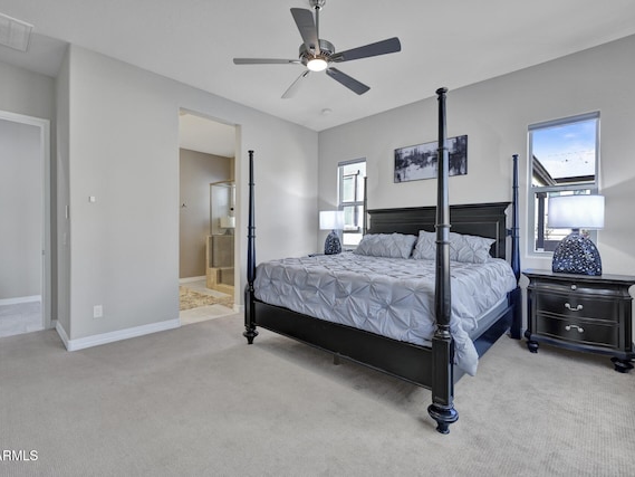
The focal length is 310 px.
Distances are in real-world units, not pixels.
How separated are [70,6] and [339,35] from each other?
7.29 ft

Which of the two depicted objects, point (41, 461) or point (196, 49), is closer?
point (41, 461)

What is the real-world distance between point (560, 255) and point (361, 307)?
217cm

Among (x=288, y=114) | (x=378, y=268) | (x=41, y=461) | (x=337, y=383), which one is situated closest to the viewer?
(x=41, y=461)

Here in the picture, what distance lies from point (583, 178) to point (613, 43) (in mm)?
1261

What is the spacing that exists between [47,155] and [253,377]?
3541 millimetres

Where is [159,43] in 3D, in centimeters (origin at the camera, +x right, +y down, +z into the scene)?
(-153, -188, 303)

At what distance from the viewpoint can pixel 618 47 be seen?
2982 mm

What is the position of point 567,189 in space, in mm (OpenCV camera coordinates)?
(2635, -517, 3338)

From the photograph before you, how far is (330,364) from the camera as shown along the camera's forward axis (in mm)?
2760

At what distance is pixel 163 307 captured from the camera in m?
3.72

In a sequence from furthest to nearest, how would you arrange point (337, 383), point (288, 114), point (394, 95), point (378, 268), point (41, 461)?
point (288, 114) → point (394, 95) → point (378, 268) → point (337, 383) → point (41, 461)

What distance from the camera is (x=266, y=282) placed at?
10.3 ft

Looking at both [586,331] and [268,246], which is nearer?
[586,331]

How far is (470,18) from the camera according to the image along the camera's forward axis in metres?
2.67

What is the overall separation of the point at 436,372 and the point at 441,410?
0.21 metres

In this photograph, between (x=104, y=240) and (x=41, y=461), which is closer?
(x=41, y=461)

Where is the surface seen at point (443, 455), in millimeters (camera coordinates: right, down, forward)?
(654, 1125, 1639)

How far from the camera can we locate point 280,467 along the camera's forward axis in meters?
1.55

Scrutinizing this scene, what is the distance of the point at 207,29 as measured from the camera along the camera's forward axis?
282 cm

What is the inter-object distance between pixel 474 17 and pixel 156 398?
12.7ft

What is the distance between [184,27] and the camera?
9.15 feet

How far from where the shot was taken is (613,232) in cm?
300
